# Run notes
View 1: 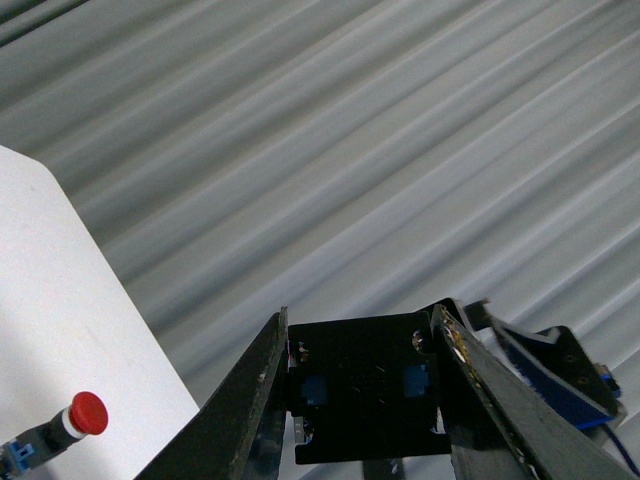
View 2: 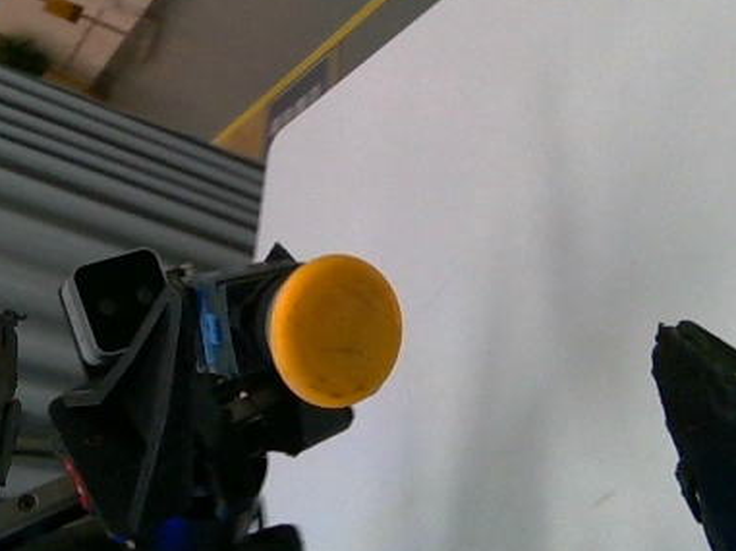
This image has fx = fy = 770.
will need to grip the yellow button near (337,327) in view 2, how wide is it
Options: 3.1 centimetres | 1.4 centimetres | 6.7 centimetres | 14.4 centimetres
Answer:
3.1 centimetres
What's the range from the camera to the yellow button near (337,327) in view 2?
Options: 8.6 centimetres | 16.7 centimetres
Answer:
16.7 centimetres
